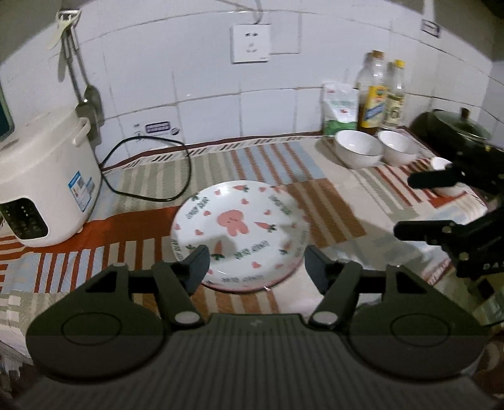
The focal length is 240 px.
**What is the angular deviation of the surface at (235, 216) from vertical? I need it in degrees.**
89°

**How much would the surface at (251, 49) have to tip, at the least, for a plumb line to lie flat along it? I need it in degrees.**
0°

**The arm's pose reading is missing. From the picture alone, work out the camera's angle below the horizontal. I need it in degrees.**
45°

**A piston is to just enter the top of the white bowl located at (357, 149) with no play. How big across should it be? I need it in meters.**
0.112 meters

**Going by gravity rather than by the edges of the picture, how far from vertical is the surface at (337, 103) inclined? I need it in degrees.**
30°

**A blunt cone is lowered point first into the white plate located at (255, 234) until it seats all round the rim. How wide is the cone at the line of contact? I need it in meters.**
0.187 meters

